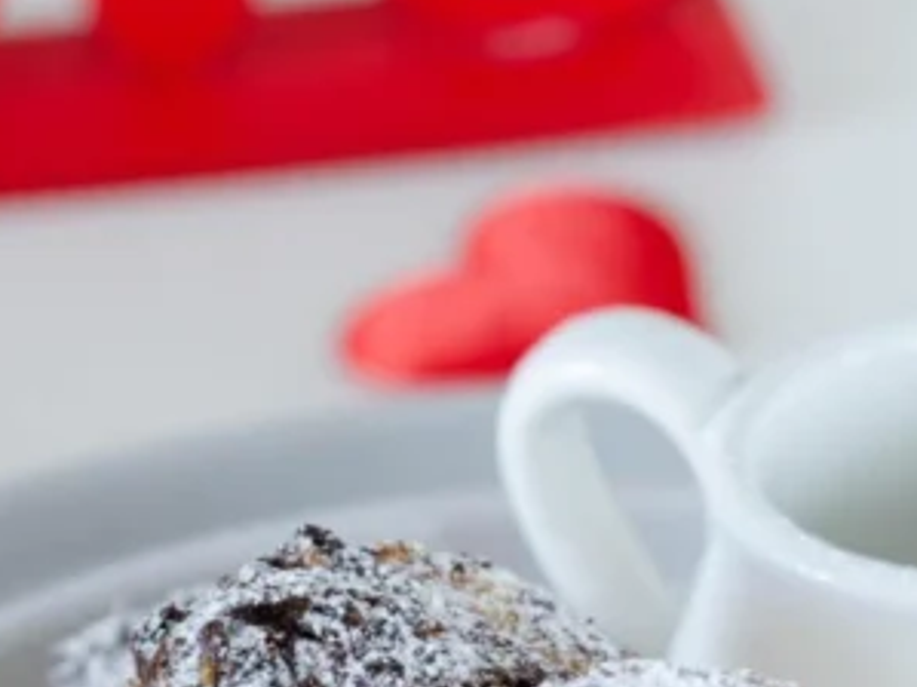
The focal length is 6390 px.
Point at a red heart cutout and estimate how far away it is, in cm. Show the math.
Pixel: (519, 289)
Edge pixels: (345, 354), (673, 228)
Span in pixels = √((673 - 345)² + (354 - 228)²) = 351 px
Physical span ≈ 4.7 cm
Distance from the camera = focal length × physical span / span in pixels = 6390 × 4.7 / 351 = 85.6 cm
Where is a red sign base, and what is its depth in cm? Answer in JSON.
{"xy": [69, 121], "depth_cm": 89.2}
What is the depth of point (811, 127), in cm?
89.9
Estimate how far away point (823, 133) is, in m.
0.897
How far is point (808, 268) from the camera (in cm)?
86.4
